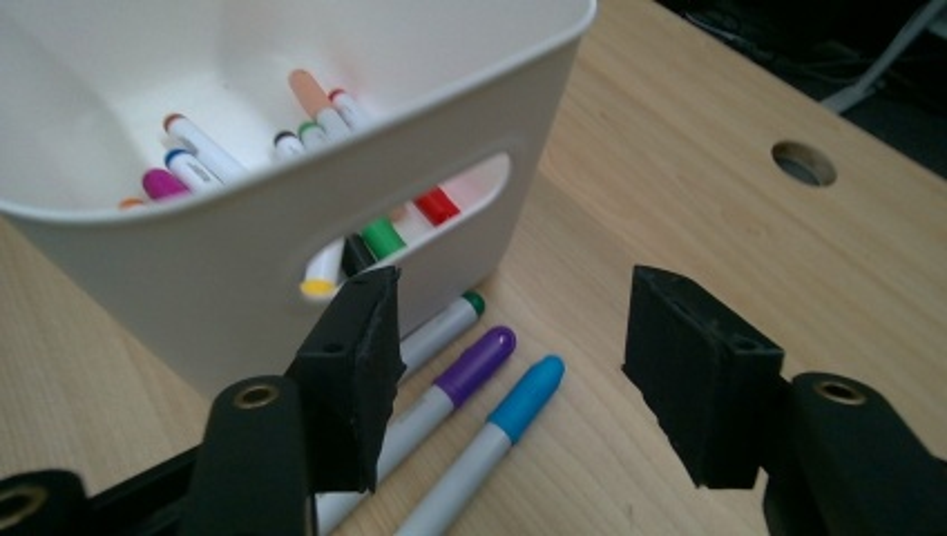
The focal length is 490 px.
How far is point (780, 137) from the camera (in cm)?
37.4
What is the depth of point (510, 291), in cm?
26.5
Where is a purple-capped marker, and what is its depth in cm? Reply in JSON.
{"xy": [485, 356], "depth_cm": 22.6}
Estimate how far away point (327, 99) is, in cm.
30.4
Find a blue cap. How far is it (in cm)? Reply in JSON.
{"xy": [517, 409], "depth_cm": 21.2}
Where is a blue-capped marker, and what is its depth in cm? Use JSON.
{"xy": [443, 505], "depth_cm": 19.0}
